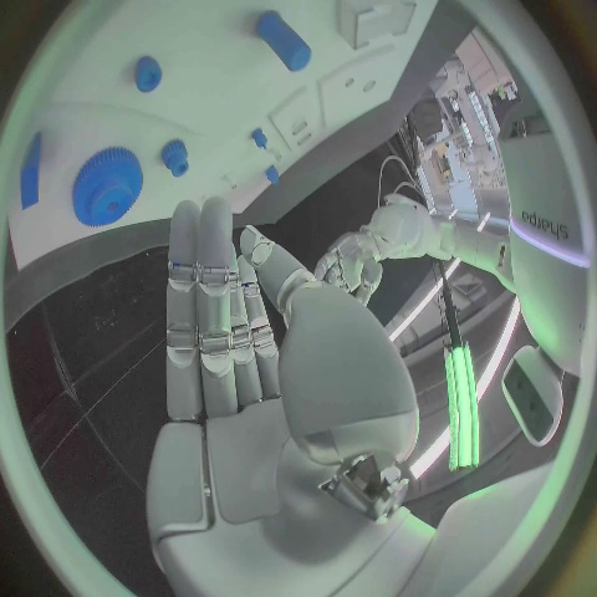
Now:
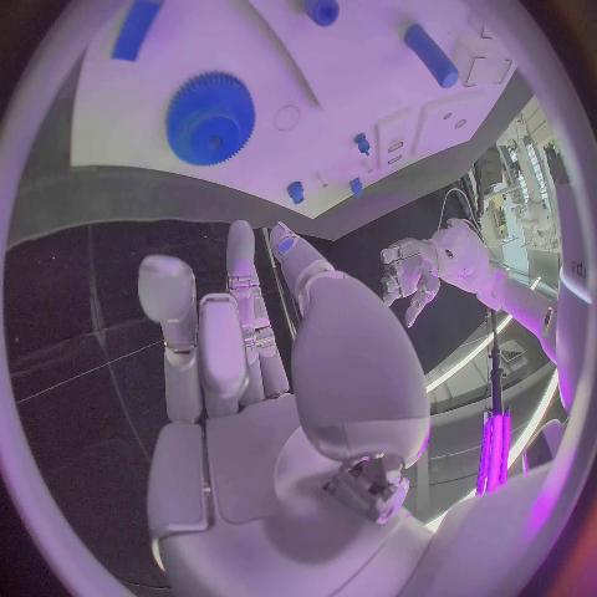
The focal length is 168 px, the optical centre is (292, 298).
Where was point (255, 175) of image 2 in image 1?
[163, 204]
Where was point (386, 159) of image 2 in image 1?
[294, 142]
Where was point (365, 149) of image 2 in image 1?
[263, 143]
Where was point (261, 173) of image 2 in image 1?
[168, 200]
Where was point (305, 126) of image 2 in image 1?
[192, 149]
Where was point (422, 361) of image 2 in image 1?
[381, 312]
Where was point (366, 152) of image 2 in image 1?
[264, 146]
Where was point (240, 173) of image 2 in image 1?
[149, 208]
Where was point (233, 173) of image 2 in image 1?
[142, 211]
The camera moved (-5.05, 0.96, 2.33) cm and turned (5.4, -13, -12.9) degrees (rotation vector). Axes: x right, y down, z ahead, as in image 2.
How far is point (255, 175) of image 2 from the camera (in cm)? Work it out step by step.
Match in image 1: (163, 204)
Lens distortion: too large to triangulate
Depth ~ 16.8 cm
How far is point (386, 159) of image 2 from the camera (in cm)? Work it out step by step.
Match in image 1: (294, 142)
Lens distortion: too large to triangulate
Depth ~ 19.9 cm
